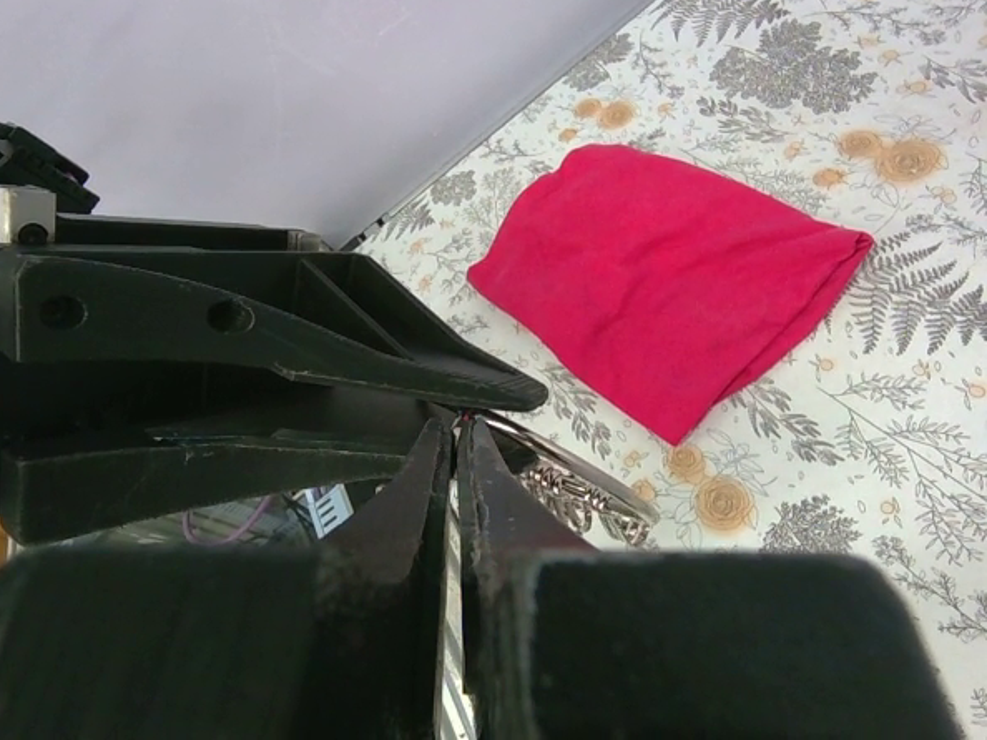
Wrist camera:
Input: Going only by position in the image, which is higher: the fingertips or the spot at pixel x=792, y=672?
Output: the fingertips
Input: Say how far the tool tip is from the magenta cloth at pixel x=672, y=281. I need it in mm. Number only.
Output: 442
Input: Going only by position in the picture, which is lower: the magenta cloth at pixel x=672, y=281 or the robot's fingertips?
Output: the robot's fingertips
